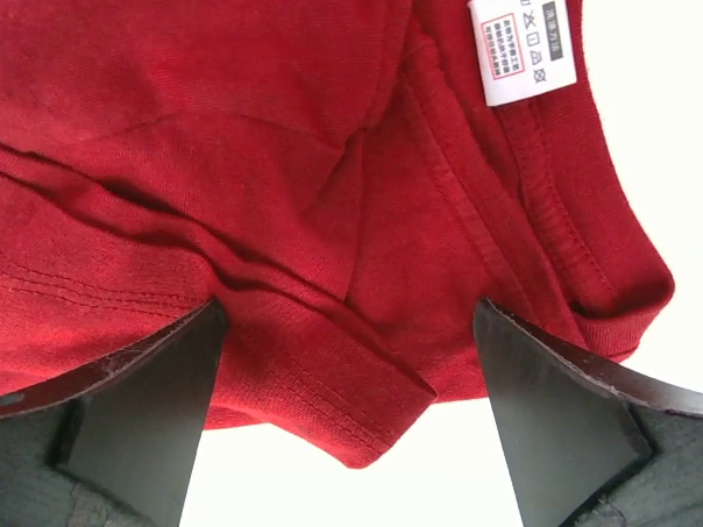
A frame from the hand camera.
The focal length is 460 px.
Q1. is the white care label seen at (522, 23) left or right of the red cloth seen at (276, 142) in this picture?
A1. Right

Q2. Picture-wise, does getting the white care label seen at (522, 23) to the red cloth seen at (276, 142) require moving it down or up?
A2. Down

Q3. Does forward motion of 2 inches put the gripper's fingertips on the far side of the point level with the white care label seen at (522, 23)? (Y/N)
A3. Y

